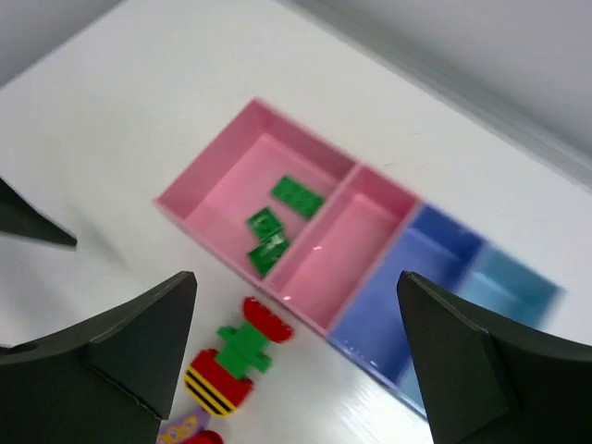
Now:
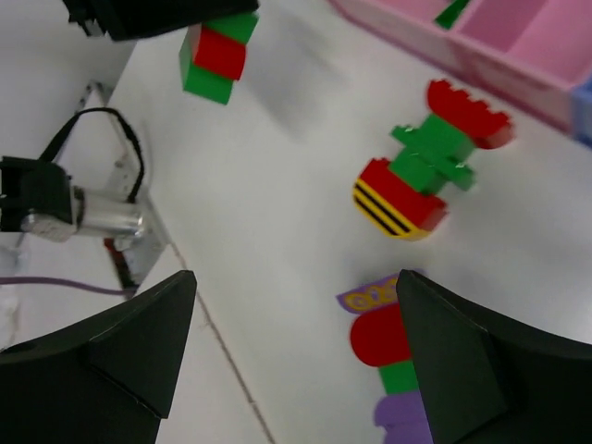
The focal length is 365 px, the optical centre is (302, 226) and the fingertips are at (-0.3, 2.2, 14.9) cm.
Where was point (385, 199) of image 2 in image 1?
[211, 384]
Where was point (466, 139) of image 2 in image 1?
[268, 341]
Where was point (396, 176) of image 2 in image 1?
[221, 366]
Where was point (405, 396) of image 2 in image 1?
out of view
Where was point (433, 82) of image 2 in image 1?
[246, 299]
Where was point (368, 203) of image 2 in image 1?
[197, 387]
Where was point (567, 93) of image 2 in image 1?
[323, 335]
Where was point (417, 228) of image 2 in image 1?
[235, 407]
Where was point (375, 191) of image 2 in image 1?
[203, 377]
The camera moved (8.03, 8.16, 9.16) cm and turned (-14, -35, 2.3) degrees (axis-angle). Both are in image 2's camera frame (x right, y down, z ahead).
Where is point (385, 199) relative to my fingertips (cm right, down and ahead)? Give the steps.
Match in image 1: (211, 384)
Lens distortion: small
Without the rotation = (211, 384) rotated by (14, 35, -2.3) degrees = (446, 287)
Shift in y = 287 - 199 = 88 px
Pixels from centre = 287 - 226 = 61 px
Depth = (focal length × move down - pixels from centre × move ahead) / shift = (365 × 8.16 - 61 × 9.16) / 88 = (2978.4 - 558.76) / 88 = 2419.64 / 88 = 27.5 cm
Right of the camera = (x - centre x) × depth / focal length = (385 - 302) × 27.5 / 365 = 6.3 cm
Down from the camera = (y - centre y) × depth / focal length = (199 - 226) × 27.5 / 365 = -2.0 cm
Offset = (right, down, depth) - fingertips = (6.3, -2.0, 27.5) - (-0.3, 2.2, 14.9) = (6.6, -4.2, 12.6) cm
If I closed now, would that point be between the fingertips? no
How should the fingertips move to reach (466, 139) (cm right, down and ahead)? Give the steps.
Match in image 1: (268, 341)
Lens distortion: small
Without the rotation = (268, 341) rotated by (14, 35, -2.3) degrees = (510, 251)
Shift in y = 251 - 139 = 112 px
Pixels from centre = 251 - 226 = 25 px
Depth = (focal length × move down - pixels from centre × move ahead) / shift = (365 × 8.16 - 25 × 9.16) / 112 = (2978.4 - 229) / 112 = 2749.4 / 112 = 24.5 cm
Right of the camera = (x - centre x) × depth / focal length = (466 - 302) × 24.5 / 365 = 11.0 cm
Down from the camera = (y - centre y) × depth / focal length = (139 - 226) × 24.5 / 365 = -5.8 cm
Offset = (right, down, depth) - fingertips = (11.0, -5.8, 24.5) - (-0.3, 2.2, 14.9) = (11.3, -8.0, 9.6) cm
If I closed now, would that point be between the fingertips? no
